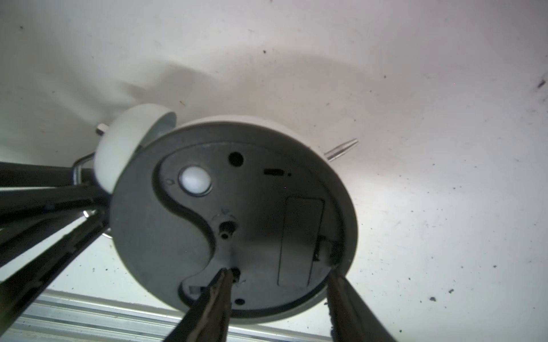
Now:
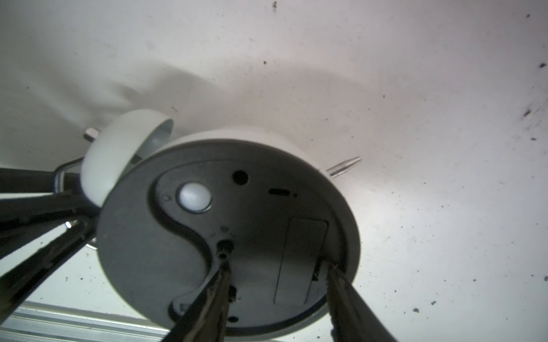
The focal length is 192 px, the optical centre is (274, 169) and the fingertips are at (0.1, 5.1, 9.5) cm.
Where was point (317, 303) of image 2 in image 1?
[319, 284]
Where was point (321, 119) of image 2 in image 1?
[322, 105]
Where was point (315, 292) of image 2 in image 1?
[317, 273]
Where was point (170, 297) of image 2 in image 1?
[179, 279]
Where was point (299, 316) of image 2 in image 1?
[303, 298]
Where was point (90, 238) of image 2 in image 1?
[107, 227]
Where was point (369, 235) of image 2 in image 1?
[378, 221]
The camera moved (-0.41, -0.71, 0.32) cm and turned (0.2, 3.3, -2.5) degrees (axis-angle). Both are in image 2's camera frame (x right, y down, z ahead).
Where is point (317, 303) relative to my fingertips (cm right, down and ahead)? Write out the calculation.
Same point in image 1: (319, 284)
Lens distortion: small
Corrected for the turn = (319, 284) rotated by (-0.2, -3.3, 2.5) degrees = (303, 285)
Parallax in y = 285 - 303 = -18 px
Pixels from centre = 285 - 169 = 116 px
Depth = (focal length * move down - pixels from centre * move ahead) / parallax = (192 * (-0.71) - 116 * 0.32) / (-18) = (-136.32 - 37.12) / (-18) = -173.44 / (-18) = 9.6 cm
Right of the camera: about 2.1 cm
Down from the camera: about 6.3 cm
From the fingertips = (right, down, depth) - fingertips = (2.1, 6.3, 9.6) - (0.1, 5.1, 9.5) = (2.0, 1.2, 0.1) cm
Between the fingers? maybe
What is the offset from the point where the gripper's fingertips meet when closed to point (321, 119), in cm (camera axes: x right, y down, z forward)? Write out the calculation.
Same point in image 1: (322, 105)
Lens distortion: small, but non-square pixels can throw off triangulation
Estimated depth: about 11.5 cm
Right of the camera: about 2.8 cm
Down from the camera: about -2.8 cm
From the fingertips = (right, down, depth) - fingertips = (2.8, -2.8, 11.5) - (0.1, 5.1, 9.5) = (2.7, -7.9, 2.0) cm
Between the fingers? no
